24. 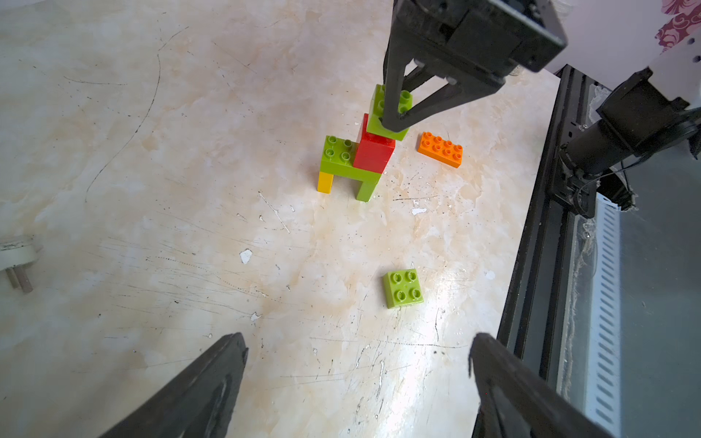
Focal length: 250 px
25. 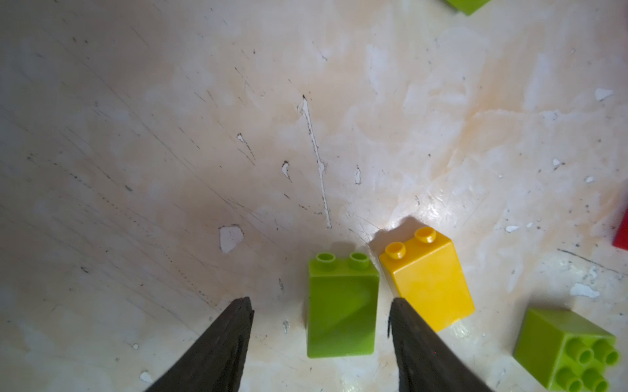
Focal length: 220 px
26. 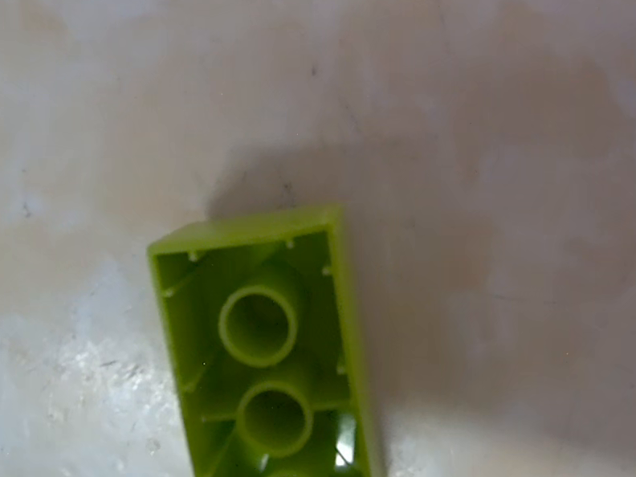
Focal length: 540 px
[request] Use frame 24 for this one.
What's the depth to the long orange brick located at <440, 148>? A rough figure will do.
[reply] 35 cm
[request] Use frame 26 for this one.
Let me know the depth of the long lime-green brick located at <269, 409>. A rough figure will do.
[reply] 10 cm
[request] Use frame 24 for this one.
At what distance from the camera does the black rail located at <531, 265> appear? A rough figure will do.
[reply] 31 cm
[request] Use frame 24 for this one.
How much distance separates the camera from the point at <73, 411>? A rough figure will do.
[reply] 17 cm
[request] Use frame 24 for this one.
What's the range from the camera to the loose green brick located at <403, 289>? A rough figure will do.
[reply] 24 cm
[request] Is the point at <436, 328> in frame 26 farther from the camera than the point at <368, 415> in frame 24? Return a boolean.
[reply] false
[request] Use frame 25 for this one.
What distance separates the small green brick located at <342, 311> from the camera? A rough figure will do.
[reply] 10 cm
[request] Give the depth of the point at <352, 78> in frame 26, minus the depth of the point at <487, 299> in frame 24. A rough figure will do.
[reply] -17 cm
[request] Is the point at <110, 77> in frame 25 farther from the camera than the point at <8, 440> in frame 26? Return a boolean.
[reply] false
